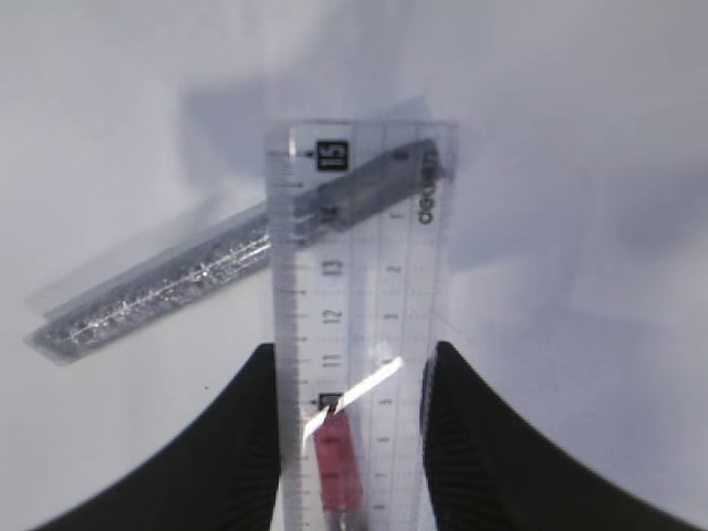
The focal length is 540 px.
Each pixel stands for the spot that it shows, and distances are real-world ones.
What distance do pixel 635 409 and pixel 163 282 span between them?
0.15 meters

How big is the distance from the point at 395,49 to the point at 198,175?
0.06m

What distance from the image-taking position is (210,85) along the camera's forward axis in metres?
0.14

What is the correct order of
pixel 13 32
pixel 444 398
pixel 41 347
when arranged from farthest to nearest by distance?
pixel 41 347
pixel 13 32
pixel 444 398

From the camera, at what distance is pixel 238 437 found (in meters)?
0.08

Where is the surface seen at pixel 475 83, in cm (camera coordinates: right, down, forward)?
(3.0, -4.1, 13.8)

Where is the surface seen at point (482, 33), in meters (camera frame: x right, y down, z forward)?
(0.031, -0.052, 0.134)

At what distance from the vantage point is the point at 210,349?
170mm

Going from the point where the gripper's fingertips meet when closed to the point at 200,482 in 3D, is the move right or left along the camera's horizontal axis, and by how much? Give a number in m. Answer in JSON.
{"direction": "left", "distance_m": 0.019}

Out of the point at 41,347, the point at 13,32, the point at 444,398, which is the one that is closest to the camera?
the point at 444,398

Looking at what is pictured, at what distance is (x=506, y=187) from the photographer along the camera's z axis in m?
0.15

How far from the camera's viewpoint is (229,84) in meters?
0.14

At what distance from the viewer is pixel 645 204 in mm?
151

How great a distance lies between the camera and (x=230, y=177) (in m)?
0.15

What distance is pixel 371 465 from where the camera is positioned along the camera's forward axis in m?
0.12

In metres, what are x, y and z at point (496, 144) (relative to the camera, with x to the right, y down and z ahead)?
(0.037, -0.026, 0.144)

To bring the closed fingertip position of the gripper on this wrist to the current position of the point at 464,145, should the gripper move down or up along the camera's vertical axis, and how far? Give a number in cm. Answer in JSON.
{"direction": "up", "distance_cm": 5.2}

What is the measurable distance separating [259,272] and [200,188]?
2.9 centimetres

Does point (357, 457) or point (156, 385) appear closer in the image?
point (357, 457)

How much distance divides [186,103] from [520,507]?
4.71 inches

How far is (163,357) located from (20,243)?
52 mm

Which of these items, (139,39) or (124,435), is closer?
(139,39)

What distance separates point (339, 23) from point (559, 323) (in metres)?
0.11

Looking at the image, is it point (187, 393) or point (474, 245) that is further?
point (187, 393)

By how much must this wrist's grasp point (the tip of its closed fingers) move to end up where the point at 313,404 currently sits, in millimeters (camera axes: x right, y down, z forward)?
(-7, 7, -12)

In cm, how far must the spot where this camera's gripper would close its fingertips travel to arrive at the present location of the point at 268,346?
1.9

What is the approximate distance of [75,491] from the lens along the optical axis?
7.58 inches
